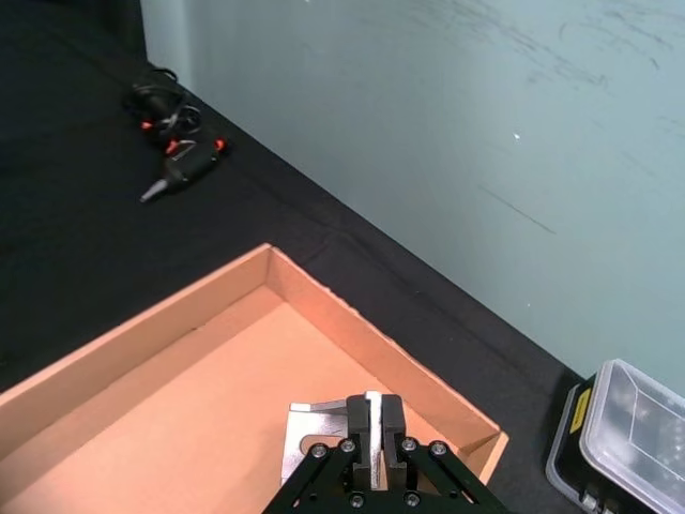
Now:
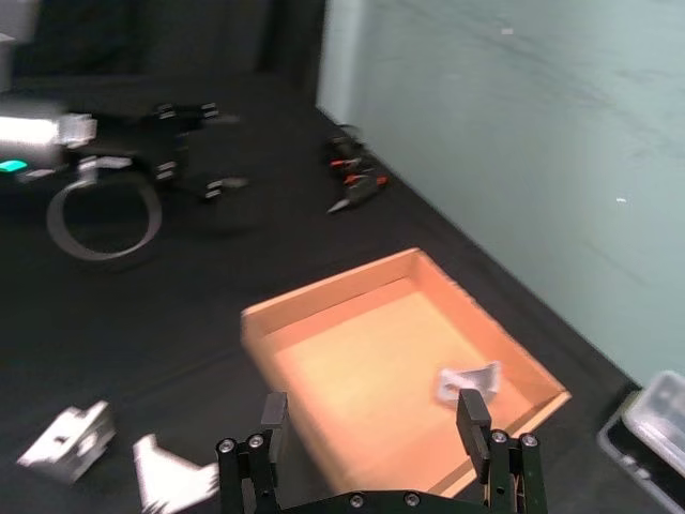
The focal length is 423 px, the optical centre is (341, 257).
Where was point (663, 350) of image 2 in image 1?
[570, 297]
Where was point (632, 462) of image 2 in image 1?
[594, 504]
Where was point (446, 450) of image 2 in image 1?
out of view
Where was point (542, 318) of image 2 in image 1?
[452, 305]
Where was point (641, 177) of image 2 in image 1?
[536, 107]
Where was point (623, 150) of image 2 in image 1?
[514, 76]
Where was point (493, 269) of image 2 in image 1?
[385, 247]
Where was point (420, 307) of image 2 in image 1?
[288, 328]
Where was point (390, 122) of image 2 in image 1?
[244, 66]
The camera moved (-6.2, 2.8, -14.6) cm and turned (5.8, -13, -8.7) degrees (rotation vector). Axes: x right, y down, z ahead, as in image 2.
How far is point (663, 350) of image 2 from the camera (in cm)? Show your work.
In image 1: (570, 297)
Lens distortion: small
Corrected for the turn = (570, 297) rotated by (-5.8, 13, 8.7) degrees = (706, 401)
Disparity in y = 401 - 350 = 51 px
Pixels from centre = 401 - 257 = 144 px
Depth = (focal length × move down - pixels from centre × move ahead) / disparity = (423 × 2.8 - 144 × (-14.6)) / 51 = (1184.4 - (-2102.4)) / 51 = 3286.8 / 51 = 64.4 cm
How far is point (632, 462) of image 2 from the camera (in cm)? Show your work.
In image 1: (594, 504)
Lens distortion: small
Corrected for the turn = (594, 504) rotated by (-5.8, 13, 8.7) degrees = (718, 675)
Disparity in y = 675 - 462 = 213 px
Pixels from centre = 675 - 257 = 418 px
Depth = (focal length × move down - pixels from centre × move ahead) / disparity = (423 × 2.8 - 418 × (-14.6)) / 213 = (1184.4 - (-6102.8)) / 213 = 7287.2 / 213 = 34.2 cm
